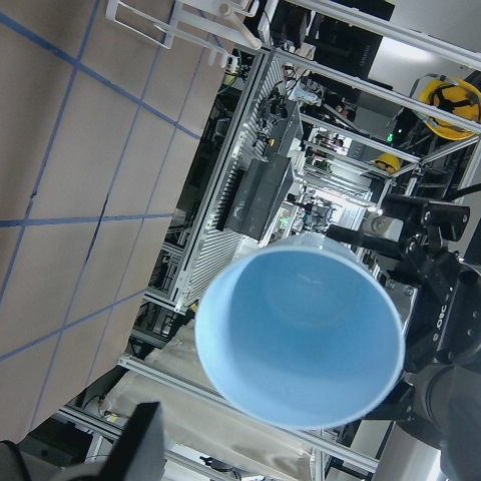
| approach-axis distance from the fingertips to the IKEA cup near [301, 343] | 4.6 in |
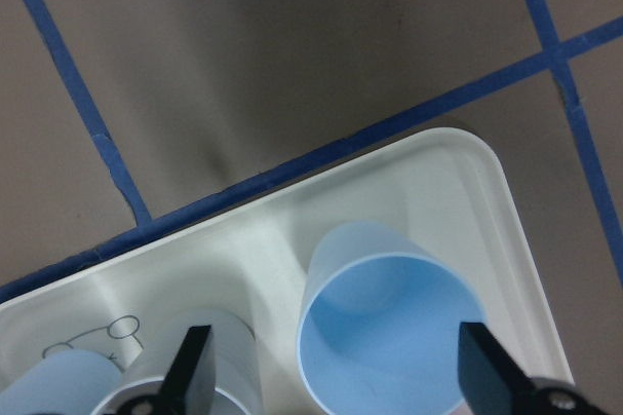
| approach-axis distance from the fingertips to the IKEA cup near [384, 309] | 4.0 in |
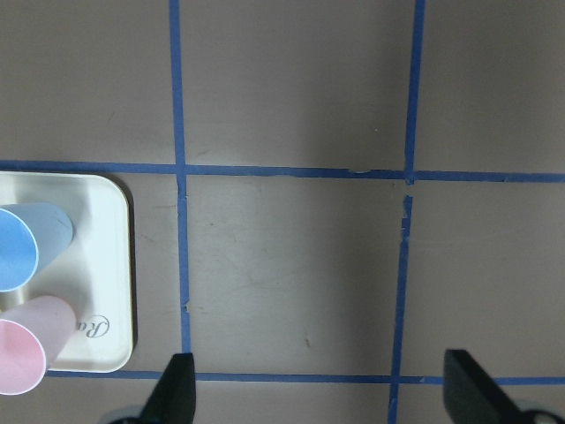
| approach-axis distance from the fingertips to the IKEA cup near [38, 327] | 8.5 in |
